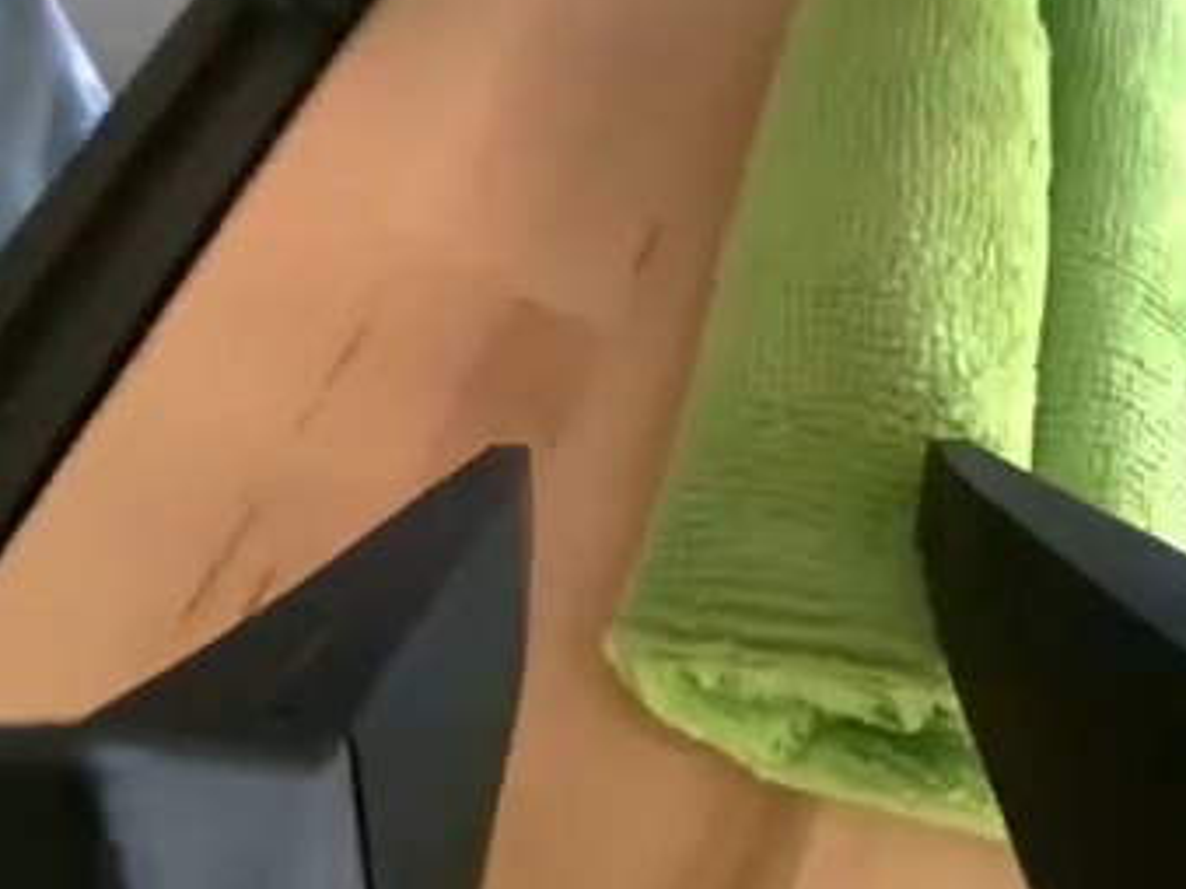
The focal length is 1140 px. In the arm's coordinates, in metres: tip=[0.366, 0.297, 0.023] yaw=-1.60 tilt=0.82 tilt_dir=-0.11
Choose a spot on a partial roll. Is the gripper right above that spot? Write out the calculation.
Partial roll: at (876, 435)
Where the gripper would land: (717, 513)
Gap right in the picture: about 0.016 m
Gap up in the picture: about 0.006 m
Picture right, in the arm's axes = (cos(yaw), sin(yaw)) = (cos(-1.60), sin(-1.60)) = (-0.029, -1.000)
Picture up, in the arm's axes = (-sin(yaw), cos(yaw)) = (1.000, -0.029)
Move = gap right * picture right + gap up * picture up = 0.016 * (-0.029, -1.000) + 0.006 * (1.000, -0.029) = (0.006, -0.016) m
New position = tip + move = (0.366, 0.297) + (0.006, -0.016) = (0.372, 0.281) m
Length of the move = sqrt(0.006^2 + (-0.016)^2) = 0.017 m
Lined up (within 0.02 m)? 0.017 < 0.02, so yes
